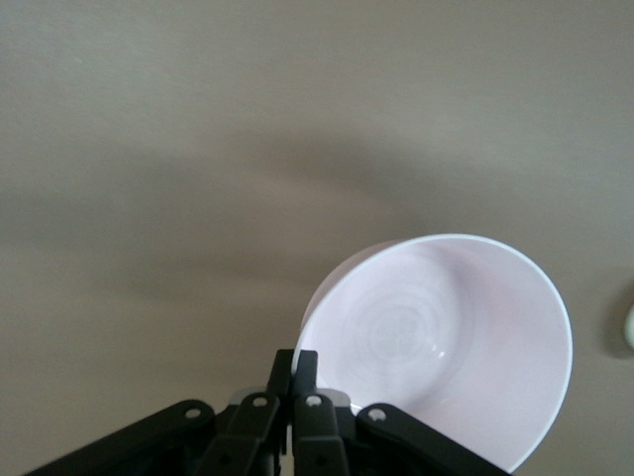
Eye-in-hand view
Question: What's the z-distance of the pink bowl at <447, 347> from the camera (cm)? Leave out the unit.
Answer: 19.4

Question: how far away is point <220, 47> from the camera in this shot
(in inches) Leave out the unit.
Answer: 10.9

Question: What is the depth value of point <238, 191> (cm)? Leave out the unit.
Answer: 31.2

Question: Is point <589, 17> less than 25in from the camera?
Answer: Yes

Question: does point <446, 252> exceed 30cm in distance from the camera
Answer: No

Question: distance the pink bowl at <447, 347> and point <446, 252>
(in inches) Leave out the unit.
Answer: 2.1

